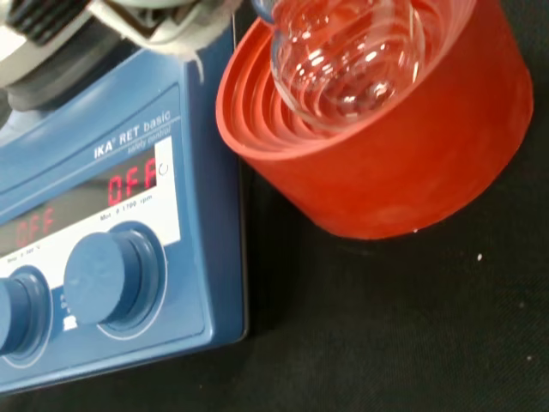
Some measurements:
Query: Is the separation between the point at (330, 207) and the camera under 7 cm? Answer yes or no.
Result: no
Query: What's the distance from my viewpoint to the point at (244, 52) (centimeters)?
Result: roughly 19.6 cm
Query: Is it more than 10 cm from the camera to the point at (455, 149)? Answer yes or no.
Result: yes
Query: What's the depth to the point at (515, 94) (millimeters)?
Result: roughly 156 mm
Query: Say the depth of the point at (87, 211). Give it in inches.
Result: roughly 8.0 in
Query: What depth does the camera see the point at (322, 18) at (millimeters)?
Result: roughly 155 mm
